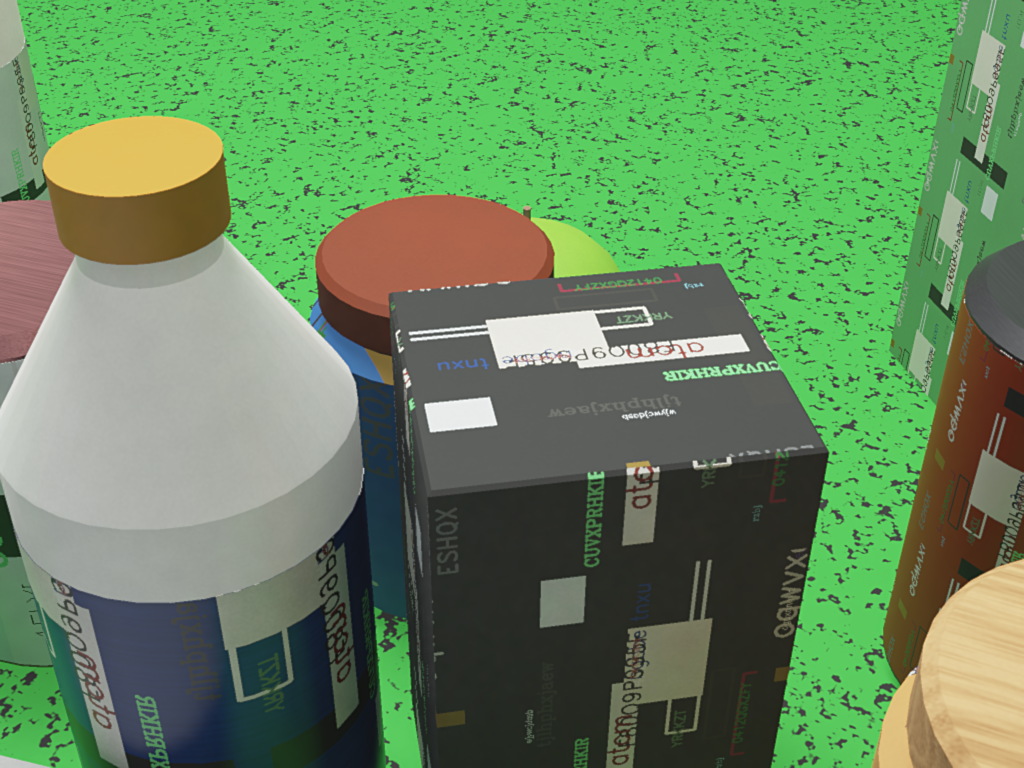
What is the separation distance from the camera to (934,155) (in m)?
0.451

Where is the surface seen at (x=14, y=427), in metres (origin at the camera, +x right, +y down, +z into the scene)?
(-0.091, 0.008, 0.248)

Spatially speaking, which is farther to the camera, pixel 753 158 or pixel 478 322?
pixel 753 158

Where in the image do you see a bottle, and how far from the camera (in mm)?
(188, 480), 237 mm

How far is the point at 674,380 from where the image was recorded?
0.864ft

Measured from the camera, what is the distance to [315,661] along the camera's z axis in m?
0.273

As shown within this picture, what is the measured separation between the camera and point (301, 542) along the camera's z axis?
25.4cm

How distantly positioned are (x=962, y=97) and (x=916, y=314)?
8.2cm

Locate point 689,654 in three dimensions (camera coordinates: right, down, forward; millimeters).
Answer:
(36, 54, 273)

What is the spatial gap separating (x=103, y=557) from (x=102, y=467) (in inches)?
0.68

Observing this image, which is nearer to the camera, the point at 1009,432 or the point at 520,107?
the point at 1009,432

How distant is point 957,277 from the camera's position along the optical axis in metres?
0.448

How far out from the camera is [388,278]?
1.107ft

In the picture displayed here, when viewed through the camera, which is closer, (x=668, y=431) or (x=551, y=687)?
(x=668, y=431)

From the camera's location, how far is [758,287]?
1.762ft

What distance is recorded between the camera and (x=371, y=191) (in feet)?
1.966

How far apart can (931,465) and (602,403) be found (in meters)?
0.118

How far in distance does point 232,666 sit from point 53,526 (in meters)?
0.044
